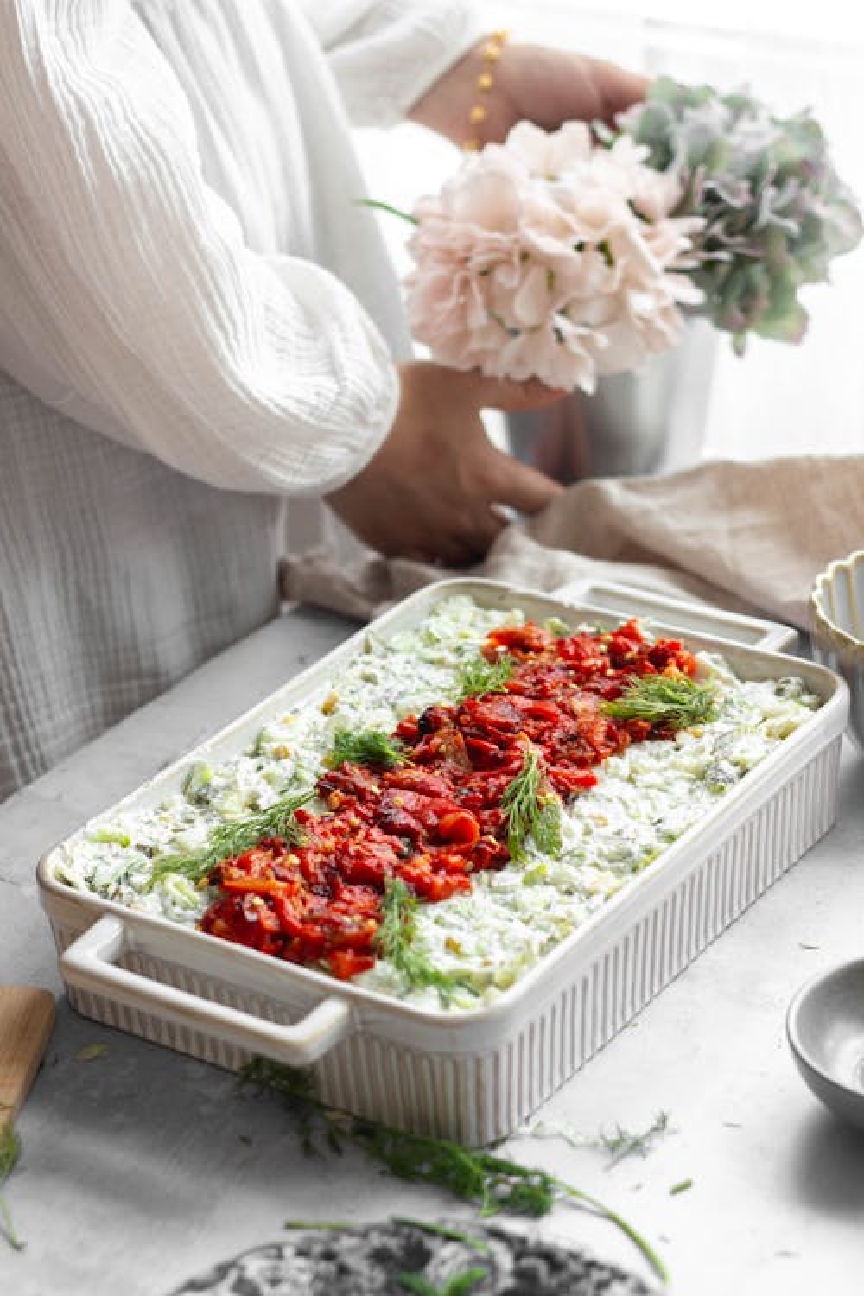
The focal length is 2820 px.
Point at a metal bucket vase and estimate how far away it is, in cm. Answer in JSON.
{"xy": [626, 419], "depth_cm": 167.3}
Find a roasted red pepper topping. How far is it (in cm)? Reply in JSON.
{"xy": [434, 797], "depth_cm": 125.1}
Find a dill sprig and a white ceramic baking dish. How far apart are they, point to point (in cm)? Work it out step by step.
Dill sprig: pixel (434, 1158), depth ≈ 112.5 cm
White ceramic baking dish: pixel (536, 1010), depth ≈ 112.2 cm
Offset across the image ≈ 7.2 cm
Depth offset = 112.5 − 112.2 = 0.3 cm
Straight-line distance = √(offset across the image² + depth offset²) = √(7.2² + 0.3²) = 7.2 cm
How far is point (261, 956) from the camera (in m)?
1.132
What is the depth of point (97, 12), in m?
1.329
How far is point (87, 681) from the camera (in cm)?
152.5
